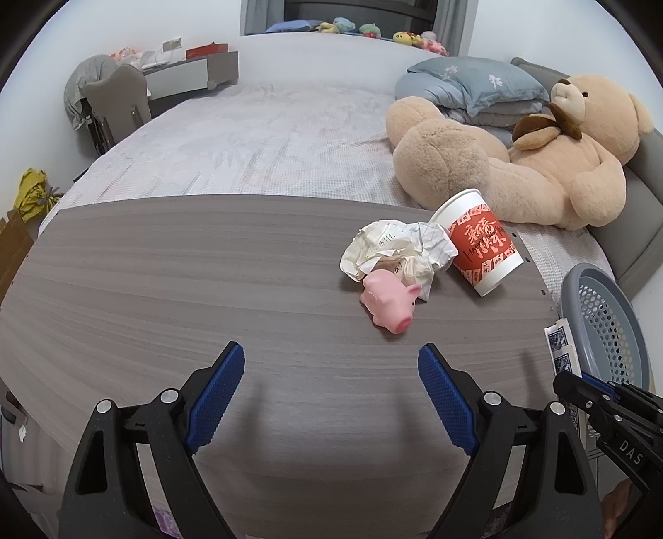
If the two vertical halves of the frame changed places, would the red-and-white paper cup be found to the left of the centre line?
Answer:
yes
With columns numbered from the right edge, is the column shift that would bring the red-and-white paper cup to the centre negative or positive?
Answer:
positive
